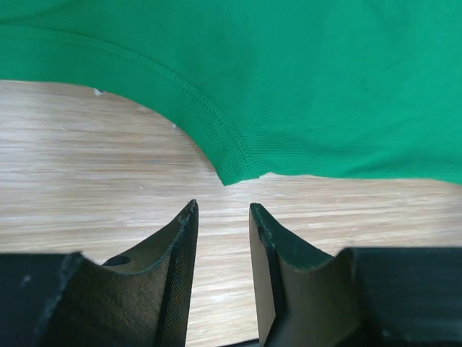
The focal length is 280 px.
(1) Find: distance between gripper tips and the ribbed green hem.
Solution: Measured from the fingertips, the ribbed green hem is 11.9cm away.
